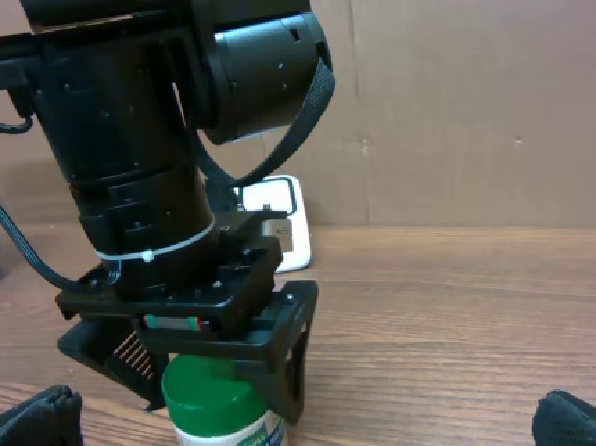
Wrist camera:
Where do I need to move, side to side and up and down, to be pointing at the container @ (232,434)? A rough figure will do.
You'd go 2 inches left and 5 inches down.
How far to go forward till I'm level with the container @ (232,434)? A rough figure will do.
Still 4 inches.
